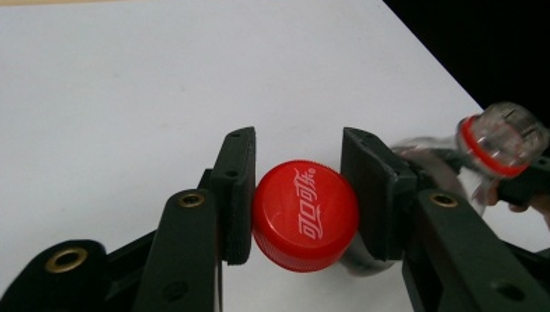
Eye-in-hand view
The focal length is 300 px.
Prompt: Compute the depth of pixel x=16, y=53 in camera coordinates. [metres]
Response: Around 0.264 metres.

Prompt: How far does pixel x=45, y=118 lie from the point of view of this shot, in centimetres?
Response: Somewhere near 24.7 centimetres.

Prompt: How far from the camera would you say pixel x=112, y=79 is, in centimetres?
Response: 28.3 centimetres or so.

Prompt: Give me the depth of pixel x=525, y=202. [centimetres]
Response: It's about 19.4 centimetres away.

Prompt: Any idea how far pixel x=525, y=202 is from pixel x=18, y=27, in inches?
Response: They're about 17.0 inches apart.

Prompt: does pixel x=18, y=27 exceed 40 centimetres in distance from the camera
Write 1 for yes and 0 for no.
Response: 0

